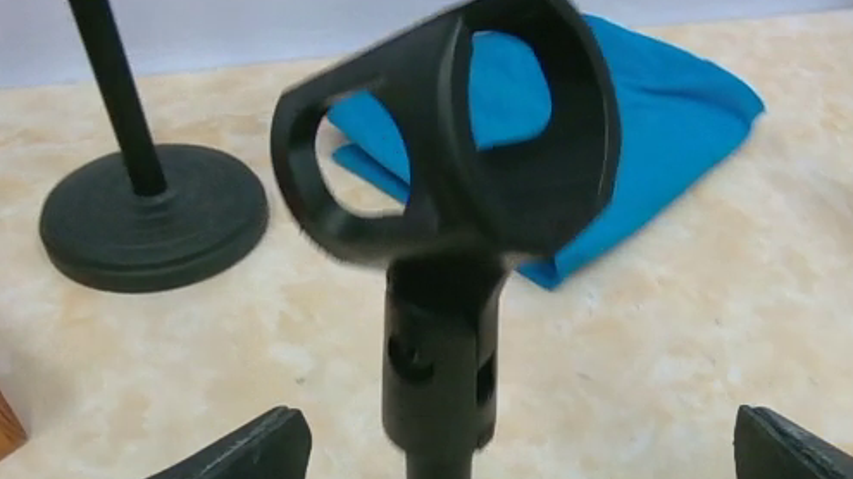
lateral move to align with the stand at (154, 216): 185 millimetres left
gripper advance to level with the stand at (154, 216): 205 millimetres
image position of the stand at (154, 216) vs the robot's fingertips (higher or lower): higher
